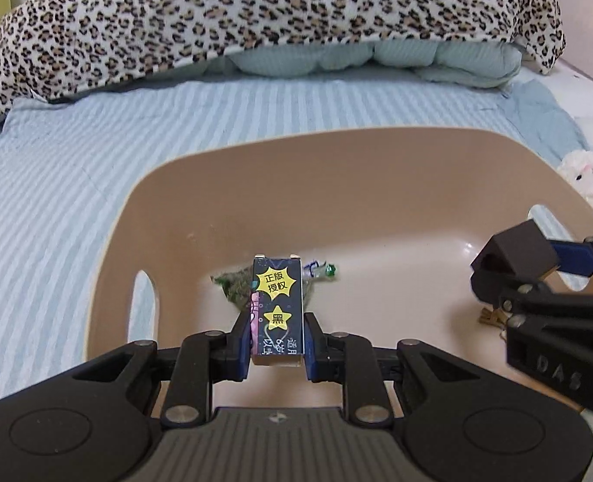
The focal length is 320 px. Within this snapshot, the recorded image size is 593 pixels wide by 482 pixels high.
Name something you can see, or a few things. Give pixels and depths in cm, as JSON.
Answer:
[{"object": "beige plastic basin", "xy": [321, 163], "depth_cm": 21.5}, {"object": "blue striped sheet", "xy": [39, 202], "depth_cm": 31.9}]

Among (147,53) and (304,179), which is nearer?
(304,179)

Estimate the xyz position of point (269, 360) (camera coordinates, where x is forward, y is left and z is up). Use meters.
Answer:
(0.127, 0.011, -0.049)

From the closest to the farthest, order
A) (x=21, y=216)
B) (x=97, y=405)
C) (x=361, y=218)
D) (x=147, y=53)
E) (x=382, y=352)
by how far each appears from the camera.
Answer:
(x=97, y=405)
(x=382, y=352)
(x=361, y=218)
(x=21, y=216)
(x=147, y=53)

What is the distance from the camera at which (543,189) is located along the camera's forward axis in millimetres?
195

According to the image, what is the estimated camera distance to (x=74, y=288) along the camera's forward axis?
240 millimetres

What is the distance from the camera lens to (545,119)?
475mm

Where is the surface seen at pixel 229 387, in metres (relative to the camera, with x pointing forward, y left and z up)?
(0.200, 0.044, -0.100)

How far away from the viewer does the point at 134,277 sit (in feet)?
0.51

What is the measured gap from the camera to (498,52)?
1.683 ft

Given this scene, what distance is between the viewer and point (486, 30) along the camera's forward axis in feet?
1.52

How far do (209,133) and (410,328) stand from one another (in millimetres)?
361

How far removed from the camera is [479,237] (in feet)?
0.89

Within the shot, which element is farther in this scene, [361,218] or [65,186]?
[65,186]

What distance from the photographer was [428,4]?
455 mm

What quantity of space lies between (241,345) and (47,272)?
269 mm

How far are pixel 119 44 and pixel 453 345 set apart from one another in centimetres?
70.7

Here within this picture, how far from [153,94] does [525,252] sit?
61.5 centimetres
